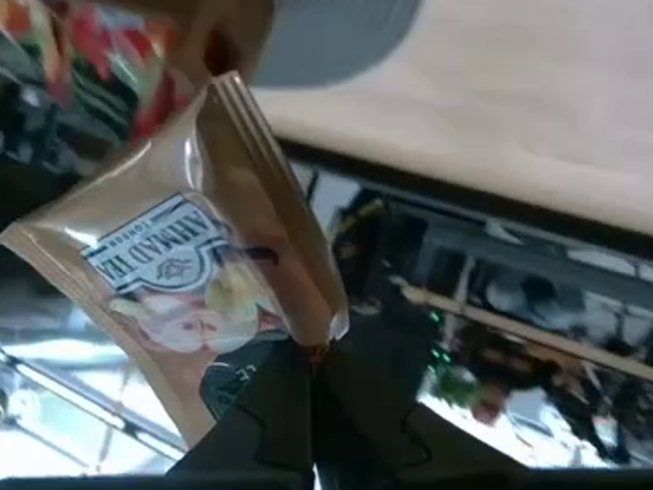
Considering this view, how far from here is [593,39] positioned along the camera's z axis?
225 mm

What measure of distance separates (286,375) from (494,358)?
2936 mm

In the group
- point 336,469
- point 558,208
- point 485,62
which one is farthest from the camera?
point 558,208

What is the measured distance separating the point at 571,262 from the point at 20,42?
2626 mm

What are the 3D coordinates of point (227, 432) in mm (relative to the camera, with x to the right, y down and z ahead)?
(-12, 23, 65)

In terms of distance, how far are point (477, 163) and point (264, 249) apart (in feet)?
1.117

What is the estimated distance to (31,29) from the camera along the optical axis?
251mm

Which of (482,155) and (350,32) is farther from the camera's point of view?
(482,155)

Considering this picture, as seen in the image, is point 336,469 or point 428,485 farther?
point 336,469

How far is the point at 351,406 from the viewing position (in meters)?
0.074

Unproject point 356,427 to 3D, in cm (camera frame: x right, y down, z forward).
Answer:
(0.3, 2.3, 6.8)

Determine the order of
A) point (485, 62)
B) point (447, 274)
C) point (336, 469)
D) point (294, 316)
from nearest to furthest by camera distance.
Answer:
point (336, 469), point (294, 316), point (485, 62), point (447, 274)

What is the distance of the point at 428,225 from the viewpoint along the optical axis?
2.708 m

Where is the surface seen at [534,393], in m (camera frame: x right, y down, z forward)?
(1.015, 0.740, 2.840)

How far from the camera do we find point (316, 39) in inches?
11.47

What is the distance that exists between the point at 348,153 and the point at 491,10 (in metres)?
0.279

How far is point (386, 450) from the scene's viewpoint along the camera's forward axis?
62 millimetres

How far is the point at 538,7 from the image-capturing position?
0.216m

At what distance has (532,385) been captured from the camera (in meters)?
2.834

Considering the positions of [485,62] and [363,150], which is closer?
[485,62]

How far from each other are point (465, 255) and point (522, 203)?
7.688ft

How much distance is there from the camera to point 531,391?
2.841 m

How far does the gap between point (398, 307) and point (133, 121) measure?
2.767 m
